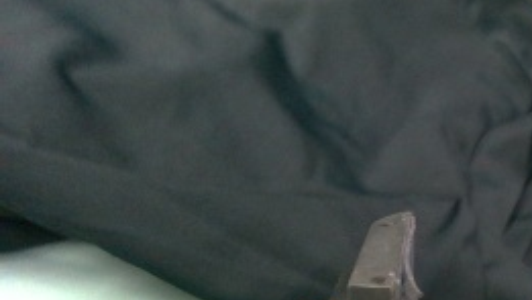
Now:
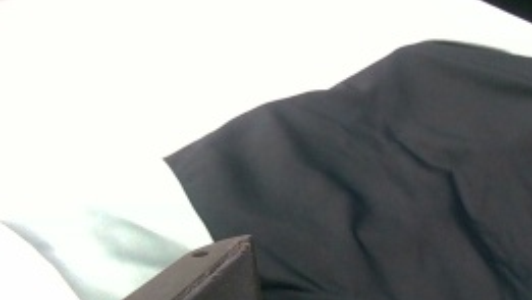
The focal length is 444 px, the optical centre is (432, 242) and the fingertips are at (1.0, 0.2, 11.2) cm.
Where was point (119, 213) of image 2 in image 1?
out of view
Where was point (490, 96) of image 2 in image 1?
out of view
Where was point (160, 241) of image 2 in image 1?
out of view
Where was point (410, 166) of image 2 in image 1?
[213, 19]
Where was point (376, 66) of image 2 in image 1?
out of view
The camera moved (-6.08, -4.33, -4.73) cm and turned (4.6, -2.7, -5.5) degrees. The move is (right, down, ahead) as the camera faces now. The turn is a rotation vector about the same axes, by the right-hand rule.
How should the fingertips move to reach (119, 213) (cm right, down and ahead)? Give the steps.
In image 1: out of view, so can't triangulate
Depth ≈ 17.3 cm
Right of the camera = (x - centre x) * depth / focal length = (119 - 432) * 17.3 / 444 = -12.2 cm
Down from the camera = (y - centre y) * depth / focal length = (213 - 242) * 17.3 / 444 = -1.1 cm
Offset = (right, down, depth) - fingertips = (-12.2, -1.1, 17.3) - (1.0, 0.2, 11.2) = (-13.2, -1.3, 6.1) cm
Would closing now pinch that exact spot? no
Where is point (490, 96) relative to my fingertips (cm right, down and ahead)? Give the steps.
In image 1: out of view, so can't triangulate
Depth ≈ 29.6 cm
Right of the camera = (x - centre x) * depth / focal length = (490 - 432) * 29.6 / 444 = 3.9 cm
Down from the camera = (y - centre y) * depth / focal length = (96 - 242) * 29.6 / 444 = -9.7 cm
Offset = (right, down, depth) - fingertips = (3.9, -9.7, 29.6) - (1.0, 0.2, 11.2) = (2.9, -9.9, 18.4) cm
Would closing now pinch that exact spot? no
